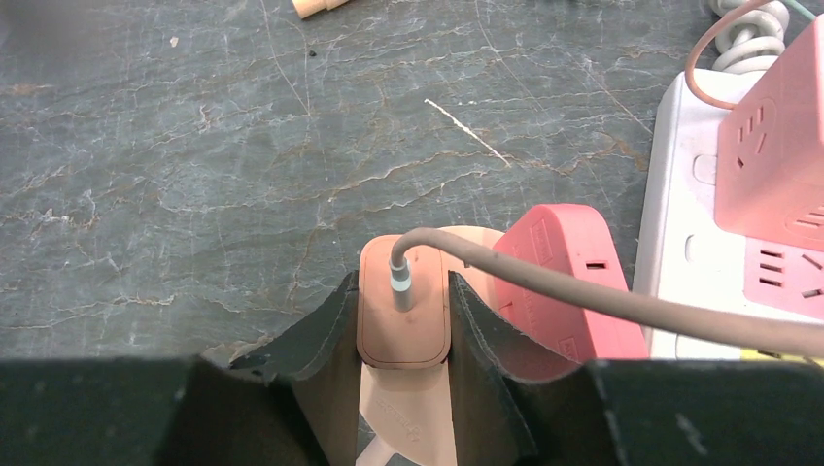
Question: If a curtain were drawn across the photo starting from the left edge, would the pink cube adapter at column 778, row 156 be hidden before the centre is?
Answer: no

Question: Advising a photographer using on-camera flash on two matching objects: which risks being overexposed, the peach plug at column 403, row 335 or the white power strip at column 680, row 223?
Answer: the peach plug

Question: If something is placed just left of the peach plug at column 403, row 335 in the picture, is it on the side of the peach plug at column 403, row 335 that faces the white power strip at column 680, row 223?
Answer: no

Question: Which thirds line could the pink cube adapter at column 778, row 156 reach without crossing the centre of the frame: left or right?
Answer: right

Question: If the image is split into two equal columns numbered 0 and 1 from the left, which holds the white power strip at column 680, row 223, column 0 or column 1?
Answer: column 1

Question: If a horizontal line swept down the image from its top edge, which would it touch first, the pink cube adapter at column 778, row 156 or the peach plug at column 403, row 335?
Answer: the pink cube adapter

